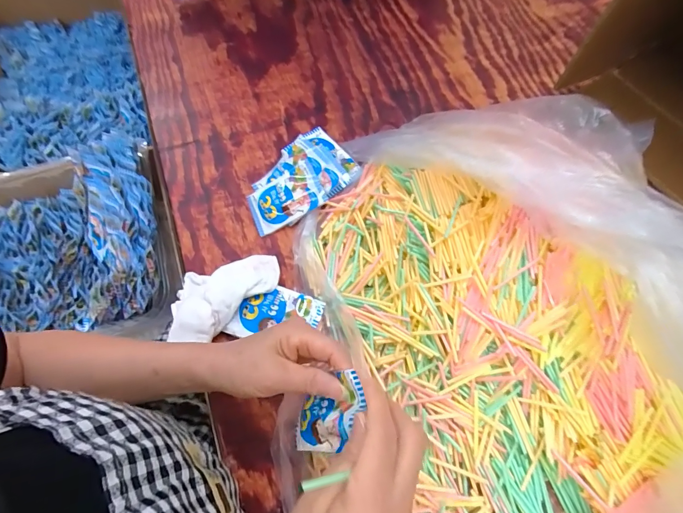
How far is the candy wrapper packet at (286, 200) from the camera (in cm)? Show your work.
Endpoints: (254, 223), (321, 187)
True size ≈ 10.4 cm
Size in pixels = √((321 − 254)² + (223 − 187)²) = 76 px
Focal length ≈ 350 px
Distance from the camera = focal length × true size ÷ size in pixels = 350 × 10.4 ÷ 76 = 47.9 cm
